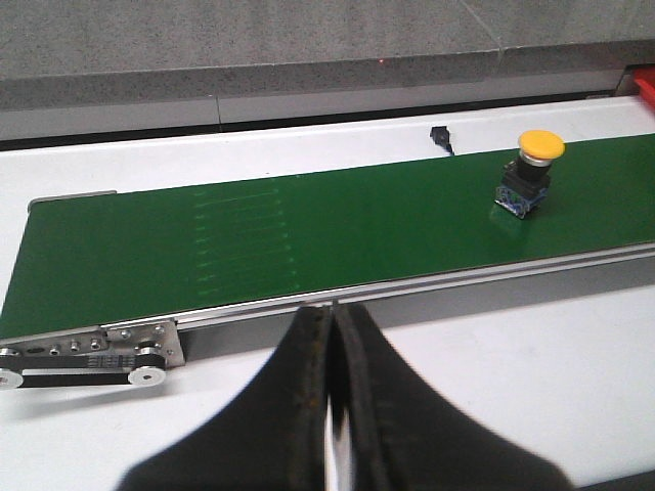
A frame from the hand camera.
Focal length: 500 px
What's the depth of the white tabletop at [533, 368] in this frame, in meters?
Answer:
0.44 m or so.
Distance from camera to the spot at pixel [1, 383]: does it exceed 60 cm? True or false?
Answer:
false
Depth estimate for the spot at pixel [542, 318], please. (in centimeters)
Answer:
Roughly 47 cm.
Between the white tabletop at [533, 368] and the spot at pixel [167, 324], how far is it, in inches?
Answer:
~12 in
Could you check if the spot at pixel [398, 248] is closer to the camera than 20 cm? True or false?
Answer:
false
